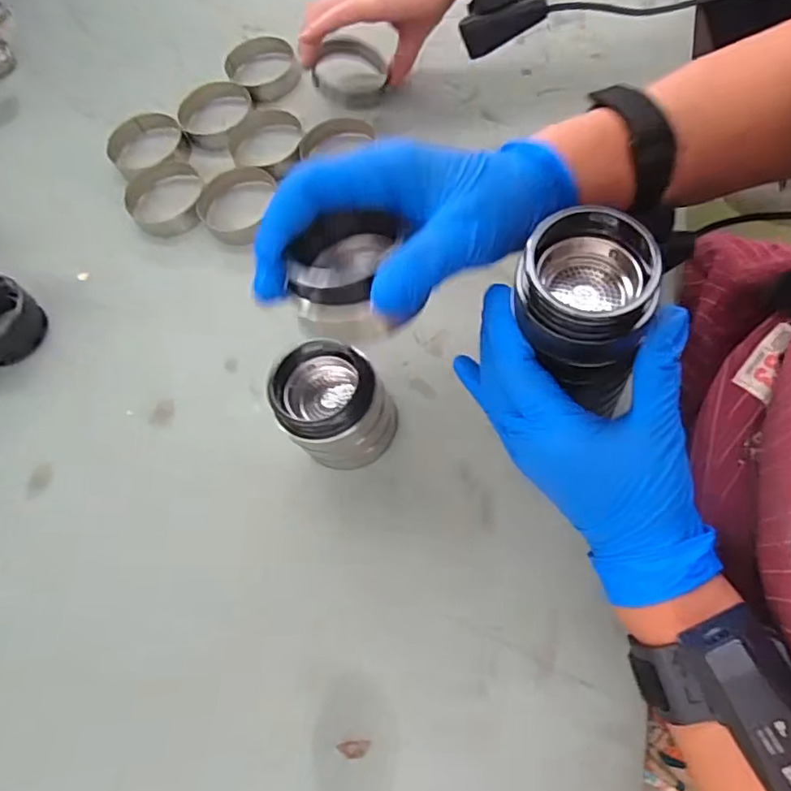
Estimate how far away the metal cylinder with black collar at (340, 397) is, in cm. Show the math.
Endpoints: (294, 347), (368, 465)
True size ≈ 8.7 cm
Apparent size = sqrt((368 - 294)^2 + (465 - 347)^2) = 139 px
Focal length ≈ 590 px
Distance = focal length * true size / apparent size = 590 * 8.7 / 139 = 36.9 cm
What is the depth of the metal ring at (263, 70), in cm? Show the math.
Endpoints: (224, 69), (302, 69)
True size ≈ 7.4 cm
Apparent size = 302 - 224 = 78 px
Distance = focal length * true size / apparent size = 590 * 7.4 / 78 = 56.0 cm
